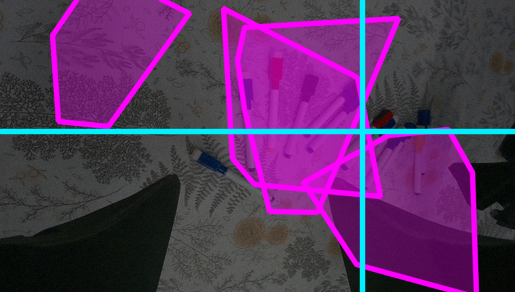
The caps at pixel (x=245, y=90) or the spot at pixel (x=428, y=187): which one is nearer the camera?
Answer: The caps at pixel (x=245, y=90).
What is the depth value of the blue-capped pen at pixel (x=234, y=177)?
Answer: 0.293 m.
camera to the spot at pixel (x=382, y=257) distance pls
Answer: 0.086 m.
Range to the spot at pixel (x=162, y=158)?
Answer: 0.270 m.
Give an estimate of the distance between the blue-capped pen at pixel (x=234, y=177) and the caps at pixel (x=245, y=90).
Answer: 0.096 m.
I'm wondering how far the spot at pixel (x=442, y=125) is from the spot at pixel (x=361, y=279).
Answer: 0.433 m.
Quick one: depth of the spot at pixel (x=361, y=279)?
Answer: 0.102 m.
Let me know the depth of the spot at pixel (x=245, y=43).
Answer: 0.286 m.
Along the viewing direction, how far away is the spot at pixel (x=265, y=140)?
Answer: 0.312 m.
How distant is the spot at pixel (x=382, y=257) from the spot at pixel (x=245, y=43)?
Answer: 0.257 m.
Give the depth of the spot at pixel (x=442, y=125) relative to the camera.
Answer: 0.432 m.
